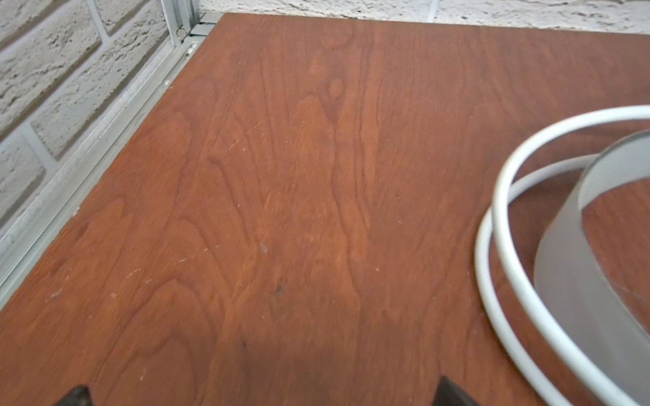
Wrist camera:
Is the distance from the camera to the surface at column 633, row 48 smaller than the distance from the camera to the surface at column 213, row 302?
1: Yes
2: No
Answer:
2: No
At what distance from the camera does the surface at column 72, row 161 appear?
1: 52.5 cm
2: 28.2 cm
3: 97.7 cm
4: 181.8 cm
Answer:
2: 28.2 cm
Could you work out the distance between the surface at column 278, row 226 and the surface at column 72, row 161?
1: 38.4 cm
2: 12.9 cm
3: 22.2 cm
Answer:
3: 22.2 cm
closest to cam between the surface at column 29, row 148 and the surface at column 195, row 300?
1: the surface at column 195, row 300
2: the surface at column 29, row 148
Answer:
1: the surface at column 195, row 300
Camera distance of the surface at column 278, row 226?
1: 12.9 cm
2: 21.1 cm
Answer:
2: 21.1 cm
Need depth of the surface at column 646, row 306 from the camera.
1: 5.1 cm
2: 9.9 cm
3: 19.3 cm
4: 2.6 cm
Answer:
3: 19.3 cm
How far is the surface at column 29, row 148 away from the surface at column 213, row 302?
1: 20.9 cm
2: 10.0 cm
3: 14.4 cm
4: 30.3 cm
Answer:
1: 20.9 cm
